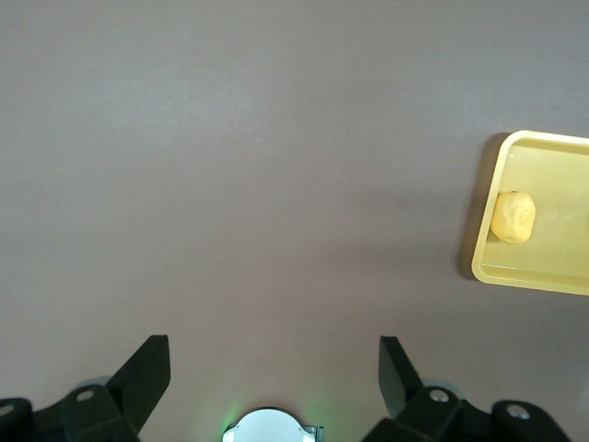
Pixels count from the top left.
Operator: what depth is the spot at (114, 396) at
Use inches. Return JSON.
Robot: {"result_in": 4.4}
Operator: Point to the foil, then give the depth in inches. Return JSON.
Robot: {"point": null, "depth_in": null}
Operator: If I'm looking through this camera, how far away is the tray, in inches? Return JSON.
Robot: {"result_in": 24.8}
